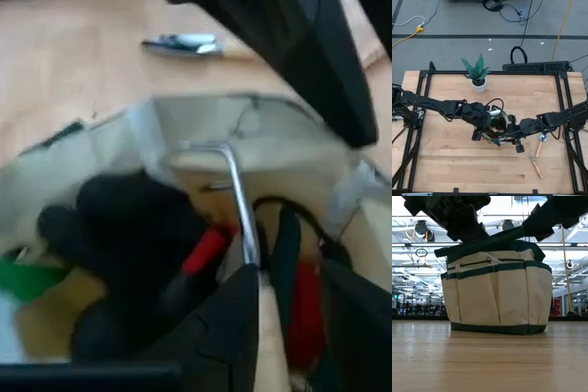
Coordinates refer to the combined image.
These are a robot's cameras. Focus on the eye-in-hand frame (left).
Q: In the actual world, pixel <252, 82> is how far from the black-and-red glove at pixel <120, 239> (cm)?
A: 23.8 cm
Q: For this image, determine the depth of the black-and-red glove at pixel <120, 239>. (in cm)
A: 15.2 cm
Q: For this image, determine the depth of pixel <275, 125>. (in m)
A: 0.143 m
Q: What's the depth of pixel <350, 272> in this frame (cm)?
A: 9.2 cm
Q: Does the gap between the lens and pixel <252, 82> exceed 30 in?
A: no
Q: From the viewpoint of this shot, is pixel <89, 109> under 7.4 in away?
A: no
